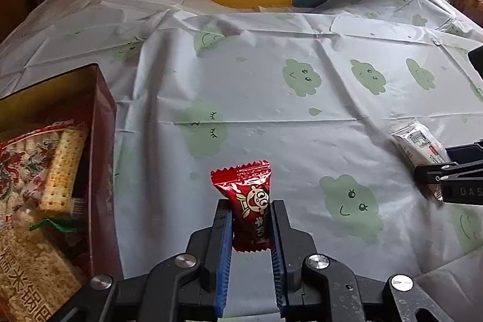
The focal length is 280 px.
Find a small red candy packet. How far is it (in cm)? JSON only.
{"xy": [247, 203], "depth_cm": 10.8}
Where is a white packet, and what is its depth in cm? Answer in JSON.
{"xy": [417, 143], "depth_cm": 23.7}
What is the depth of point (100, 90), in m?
0.224
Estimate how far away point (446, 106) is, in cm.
29.3
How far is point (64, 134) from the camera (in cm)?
19.8
